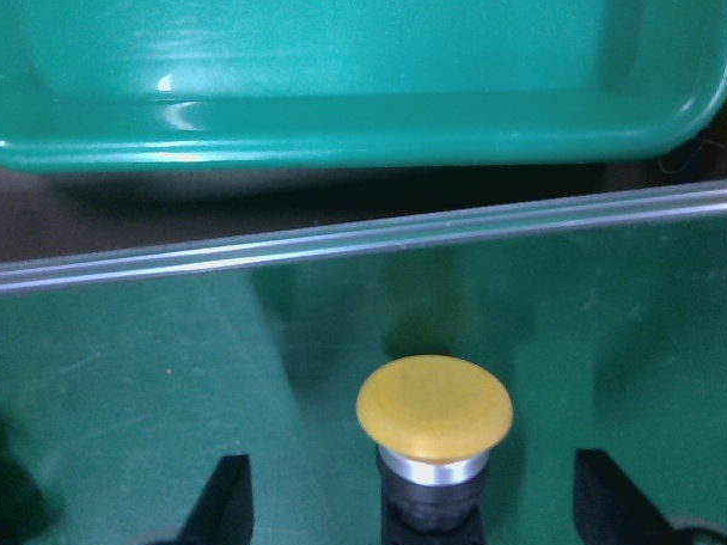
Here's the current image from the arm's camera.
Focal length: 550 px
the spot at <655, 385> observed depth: 15.7 cm
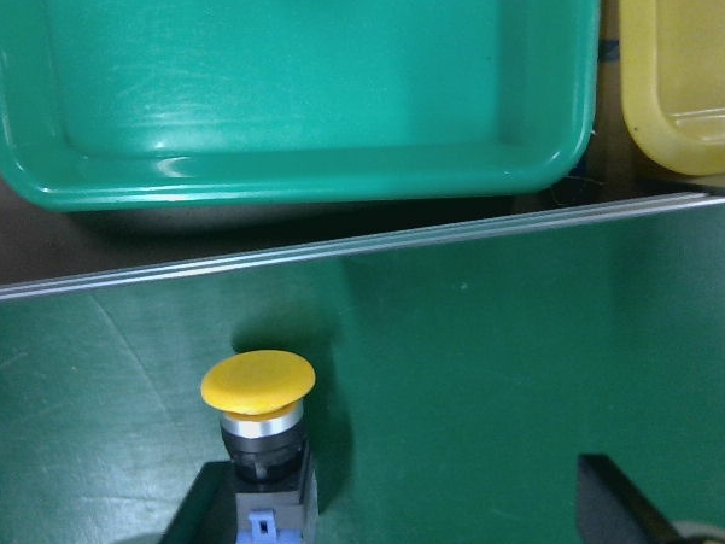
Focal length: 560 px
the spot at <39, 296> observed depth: 20.7 cm
